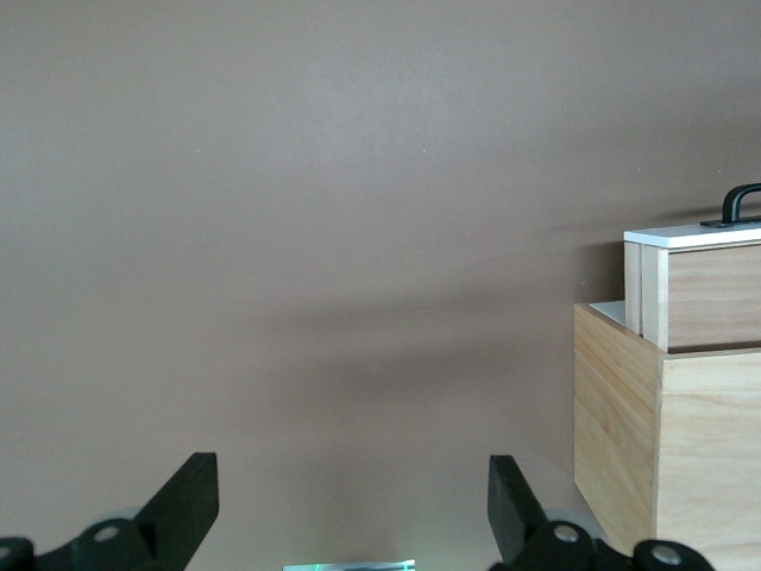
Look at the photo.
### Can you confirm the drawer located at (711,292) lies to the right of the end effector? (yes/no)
yes

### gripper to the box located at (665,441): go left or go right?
right

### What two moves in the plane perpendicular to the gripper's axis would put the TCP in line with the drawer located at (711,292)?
33.0 cm to the right and 3.6 cm up

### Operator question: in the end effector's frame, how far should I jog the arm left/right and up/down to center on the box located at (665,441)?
25.3 cm to the right and 8.8 cm down

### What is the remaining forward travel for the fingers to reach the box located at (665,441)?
22.4 cm

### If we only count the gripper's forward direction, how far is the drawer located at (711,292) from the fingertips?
28.7 cm

